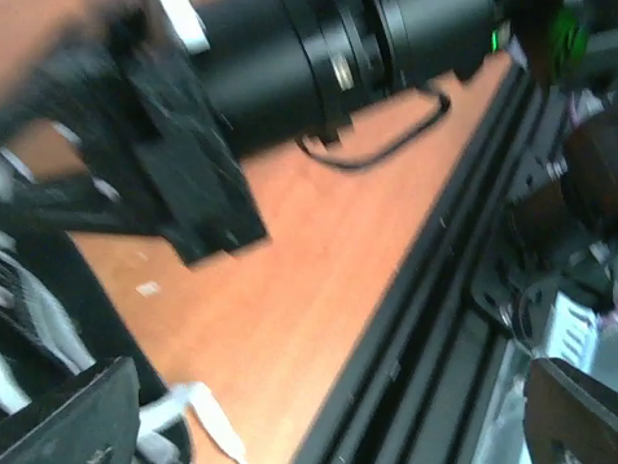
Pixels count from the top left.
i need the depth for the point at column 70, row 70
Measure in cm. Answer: 13.3
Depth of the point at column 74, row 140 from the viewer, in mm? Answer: 147
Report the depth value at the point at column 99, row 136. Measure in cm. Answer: 14.4
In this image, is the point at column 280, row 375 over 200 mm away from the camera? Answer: yes
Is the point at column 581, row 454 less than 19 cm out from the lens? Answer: yes
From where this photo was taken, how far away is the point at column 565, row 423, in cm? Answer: 8.1
